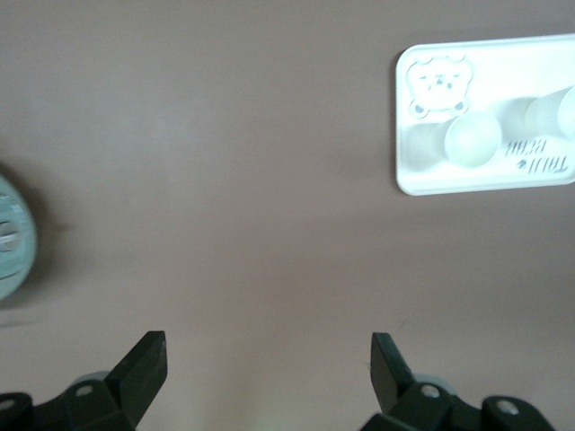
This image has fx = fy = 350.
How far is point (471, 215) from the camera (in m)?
0.573
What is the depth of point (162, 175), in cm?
54.3
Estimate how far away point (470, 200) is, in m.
0.568
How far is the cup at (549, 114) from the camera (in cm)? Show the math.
Physical span ≈ 5.9 cm
Endpoints: (549, 94), (549, 135)
Span in pixels = 135 − 94 = 41 px
Distance from the camera = focal length × physical span ÷ span in pixels = 350 × 5.9 ÷ 41 = 50.4 cm
